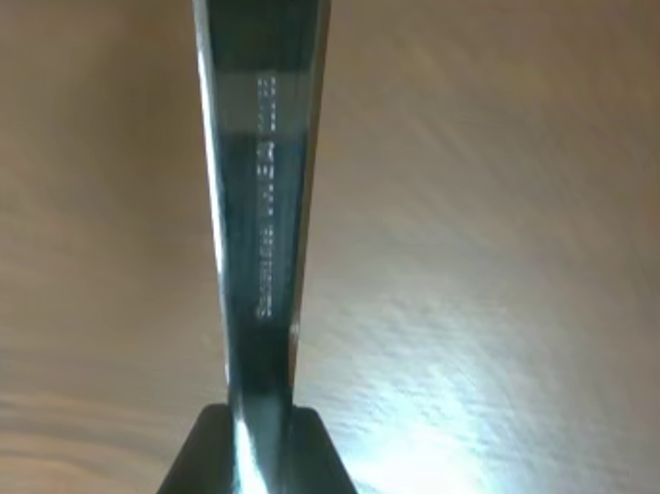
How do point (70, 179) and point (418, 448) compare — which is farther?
point (418, 448)

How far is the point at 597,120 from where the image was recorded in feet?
0.59

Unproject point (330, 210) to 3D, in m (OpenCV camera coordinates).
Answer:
(0.000, -0.011, 0.180)

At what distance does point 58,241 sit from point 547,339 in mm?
150

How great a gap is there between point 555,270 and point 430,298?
3.7 cm

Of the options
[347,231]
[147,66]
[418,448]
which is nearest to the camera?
[147,66]

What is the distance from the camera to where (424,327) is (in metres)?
0.20

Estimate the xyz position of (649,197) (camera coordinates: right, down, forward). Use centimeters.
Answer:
(9.0, -1.5, 18.8)

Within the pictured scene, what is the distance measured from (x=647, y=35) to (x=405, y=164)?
0.236ft

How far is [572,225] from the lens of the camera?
0.19 metres

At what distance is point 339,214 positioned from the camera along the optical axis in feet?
0.59

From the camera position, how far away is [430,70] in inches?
6.70

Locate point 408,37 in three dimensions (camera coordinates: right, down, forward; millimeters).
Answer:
(21, -56, 167)

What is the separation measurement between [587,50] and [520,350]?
0.293 ft

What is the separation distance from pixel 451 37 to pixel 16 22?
0.12 m

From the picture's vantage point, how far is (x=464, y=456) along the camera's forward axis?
0.21m

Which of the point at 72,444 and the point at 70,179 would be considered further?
the point at 72,444

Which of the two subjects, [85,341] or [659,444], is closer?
[85,341]

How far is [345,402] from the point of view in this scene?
201 millimetres

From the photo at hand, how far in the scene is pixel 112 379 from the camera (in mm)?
192

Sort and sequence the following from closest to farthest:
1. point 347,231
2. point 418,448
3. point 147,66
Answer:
point 147,66, point 347,231, point 418,448

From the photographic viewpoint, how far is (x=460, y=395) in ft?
0.67

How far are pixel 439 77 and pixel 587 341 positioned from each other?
94mm
